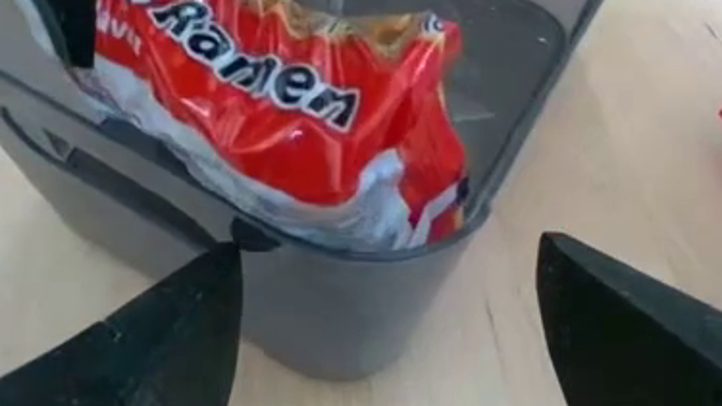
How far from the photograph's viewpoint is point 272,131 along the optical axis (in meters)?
0.083

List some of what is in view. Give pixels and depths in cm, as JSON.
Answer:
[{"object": "grey container", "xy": [364, 283], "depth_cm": 10.0}]

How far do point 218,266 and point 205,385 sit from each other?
0.018 metres

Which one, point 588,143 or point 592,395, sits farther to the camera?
point 588,143

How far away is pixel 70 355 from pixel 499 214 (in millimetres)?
152

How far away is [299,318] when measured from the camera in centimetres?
12.2

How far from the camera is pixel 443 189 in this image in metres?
0.094

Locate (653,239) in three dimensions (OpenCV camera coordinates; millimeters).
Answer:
(89, 11, 197)

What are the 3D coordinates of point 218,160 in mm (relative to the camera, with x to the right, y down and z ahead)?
(-20, -6, 88)

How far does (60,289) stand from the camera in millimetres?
171

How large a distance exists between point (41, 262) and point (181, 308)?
0.390ft

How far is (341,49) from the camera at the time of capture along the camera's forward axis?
87mm

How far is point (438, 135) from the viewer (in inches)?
3.49

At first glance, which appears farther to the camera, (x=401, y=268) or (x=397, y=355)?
(x=397, y=355)

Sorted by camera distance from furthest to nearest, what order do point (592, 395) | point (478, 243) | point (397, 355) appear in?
point (478, 243) > point (397, 355) > point (592, 395)

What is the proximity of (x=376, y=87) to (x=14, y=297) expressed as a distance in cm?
13.7

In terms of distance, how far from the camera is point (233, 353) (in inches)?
3.94

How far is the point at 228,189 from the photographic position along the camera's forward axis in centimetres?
9.2
